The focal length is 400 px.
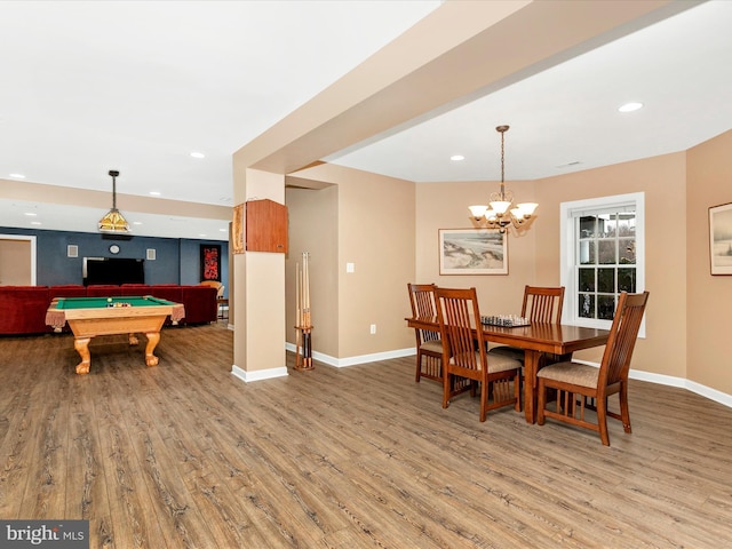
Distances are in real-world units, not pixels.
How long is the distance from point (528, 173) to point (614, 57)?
272 cm

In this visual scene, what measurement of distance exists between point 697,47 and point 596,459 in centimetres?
249

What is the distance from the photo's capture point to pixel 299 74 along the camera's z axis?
2652 mm

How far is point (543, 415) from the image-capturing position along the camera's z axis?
2980 mm

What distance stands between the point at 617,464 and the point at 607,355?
655 millimetres

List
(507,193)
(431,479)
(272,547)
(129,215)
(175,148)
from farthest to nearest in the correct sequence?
(129,215)
(507,193)
(175,148)
(431,479)
(272,547)

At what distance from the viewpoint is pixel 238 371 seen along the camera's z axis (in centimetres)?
439

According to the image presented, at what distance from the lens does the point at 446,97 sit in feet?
7.97

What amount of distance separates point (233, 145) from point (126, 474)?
3182 mm

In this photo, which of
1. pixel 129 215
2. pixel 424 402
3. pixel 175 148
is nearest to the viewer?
pixel 424 402

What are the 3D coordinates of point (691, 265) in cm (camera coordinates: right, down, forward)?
(330, -9, 402)

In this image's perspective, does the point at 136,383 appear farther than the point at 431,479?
Yes

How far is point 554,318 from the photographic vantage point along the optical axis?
4.29m

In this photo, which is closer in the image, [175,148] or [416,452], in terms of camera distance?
[416,452]

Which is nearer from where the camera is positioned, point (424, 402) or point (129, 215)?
point (424, 402)

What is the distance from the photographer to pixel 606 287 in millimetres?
4852

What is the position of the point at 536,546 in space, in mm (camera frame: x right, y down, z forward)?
(722, 1147, 1675)

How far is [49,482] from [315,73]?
2853 mm

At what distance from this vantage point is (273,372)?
4.36 m

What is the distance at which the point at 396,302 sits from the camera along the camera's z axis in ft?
17.7

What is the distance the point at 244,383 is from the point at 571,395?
3.04m

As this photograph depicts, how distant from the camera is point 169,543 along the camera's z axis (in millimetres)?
1675

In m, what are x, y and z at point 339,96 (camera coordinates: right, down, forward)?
(-0.18, -1.20, 2.68)
